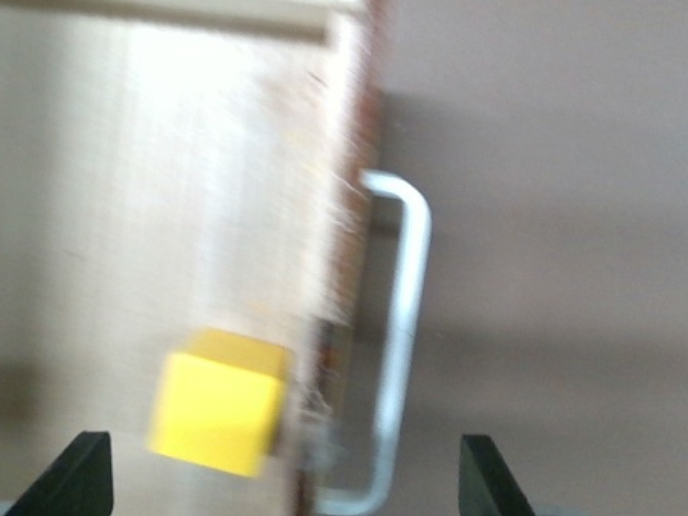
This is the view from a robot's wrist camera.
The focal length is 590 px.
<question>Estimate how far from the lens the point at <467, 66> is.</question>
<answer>40.2 cm</answer>
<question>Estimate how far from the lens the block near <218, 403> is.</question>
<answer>25.6 cm</answer>
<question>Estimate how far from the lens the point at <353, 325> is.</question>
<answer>42.9 cm</answer>
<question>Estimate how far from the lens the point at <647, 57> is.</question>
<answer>39.8 cm</answer>
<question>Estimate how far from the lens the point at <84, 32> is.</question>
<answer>28.7 cm</answer>
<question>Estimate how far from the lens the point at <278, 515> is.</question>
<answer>28.8 cm</answer>
